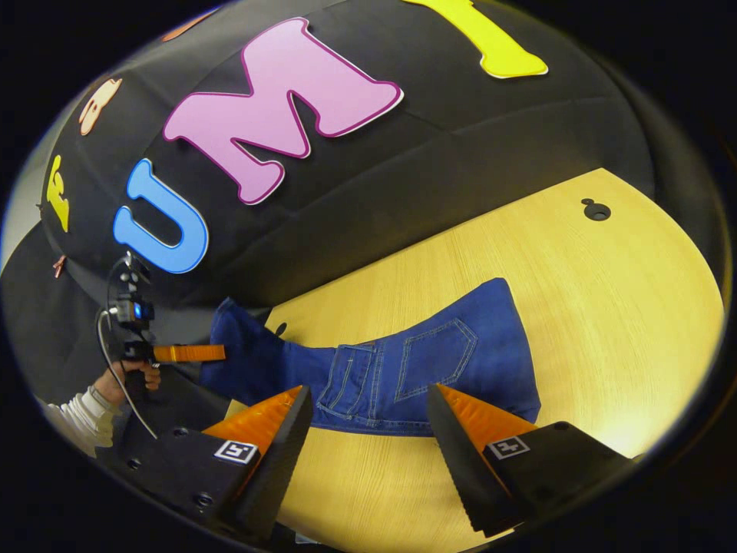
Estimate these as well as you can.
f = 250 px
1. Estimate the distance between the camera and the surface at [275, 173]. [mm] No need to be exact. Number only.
385
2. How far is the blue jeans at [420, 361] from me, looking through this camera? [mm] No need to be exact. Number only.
296
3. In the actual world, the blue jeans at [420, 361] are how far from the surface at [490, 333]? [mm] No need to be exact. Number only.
100
